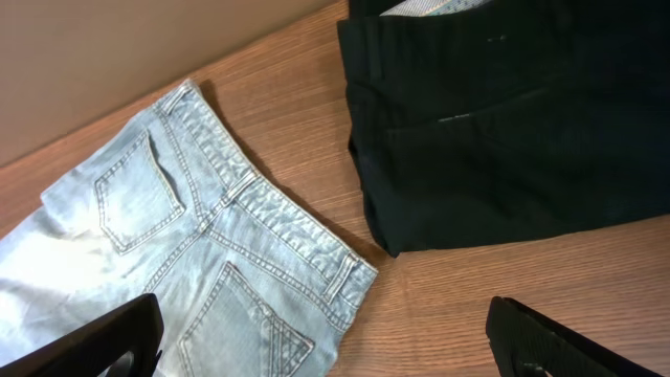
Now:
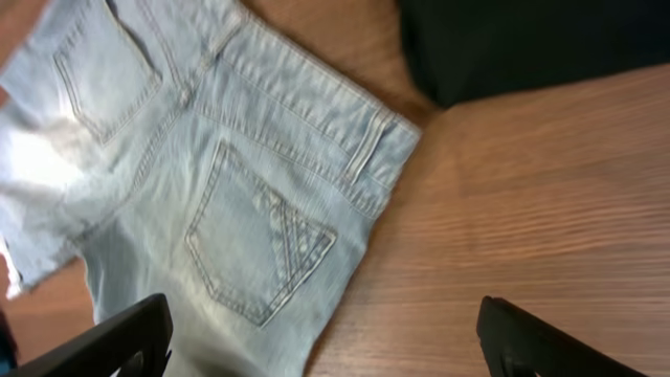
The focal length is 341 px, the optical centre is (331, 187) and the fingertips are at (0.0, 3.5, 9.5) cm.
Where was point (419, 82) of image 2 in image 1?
[376, 236]
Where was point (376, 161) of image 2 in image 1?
[347, 288]
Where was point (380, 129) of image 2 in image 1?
[350, 265]
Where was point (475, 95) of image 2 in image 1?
[411, 251]
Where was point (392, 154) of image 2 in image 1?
[358, 284]
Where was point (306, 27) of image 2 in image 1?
[299, 187]
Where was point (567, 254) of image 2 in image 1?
[484, 366]
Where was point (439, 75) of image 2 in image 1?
[386, 238]
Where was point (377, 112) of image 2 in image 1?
[349, 253]
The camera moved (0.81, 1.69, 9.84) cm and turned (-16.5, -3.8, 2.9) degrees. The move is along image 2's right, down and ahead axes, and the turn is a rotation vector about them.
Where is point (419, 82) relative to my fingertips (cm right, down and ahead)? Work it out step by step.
Match in image 1: (376, 236)
Lens distortion: small
With the camera's turn undone = (376, 236) rotated by (16.5, 3.8, -2.9) degrees = (399, 134)
Disparity in y = 134 - 82 = 52 px
Pixels from centre = 134 - 187 = -53 px
Depth = (focal length × move down - pixels from centre × move ahead) / disparity = (341 × 1.69 - (-53) × 9.84) / 52 = (576.29 - (-521.52)) / 52 = 1097.81 / 52 = 21.1 cm
Right of the camera = (x - centre x) × depth / focal length = (419 - 331) × 21.1 / 341 = 5.4 cm
Down from the camera = (y - centre y) × depth / focal length = (82 - 187) × 21.1 / 341 = -6.5 cm
From the fingertips = (right, down, depth) - fingertips = (5.4, -6.5, 21.1) - (0.0, 3.5, 9.5) = (5.4, -10.0, 11.6) cm
Would the fingertips close on that exact spot? no
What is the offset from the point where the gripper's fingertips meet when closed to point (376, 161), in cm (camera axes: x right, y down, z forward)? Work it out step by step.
Match in image 1: (347, 288)
Lens distortion: small
With the camera's turn undone = (347, 288) rotated by (16.5, 3.8, -2.9) degrees = (371, 186)
Disparity in y = 186 - 161 = 25 px
Pixels from centre = 186 - 187 = -1 px
Depth = (focal length × move down - pixels from centre × move ahead) / disparity = (341 × 1.69 - (-1) × 9.84) / 25 = (576.29 - (-9.84)) / 25 = 586.13 / 25 = 23.4 cm
Right of the camera = (x - centre x) × depth / focal length = (376 - 331) × 23.4 / 341 = 3.1 cm
Down from the camera = (y - centre y) × depth / focal length = (161 - 187) × 23.4 / 341 = -1.8 cm
From the fingertips = (right, down, depth) - fingertips = (3.1, -1.8, 23.4) - (0.0, 3.5, 9.5) = (3.1, -5.3, 13.9) cm
Would the fingertips close on that exact spot? no
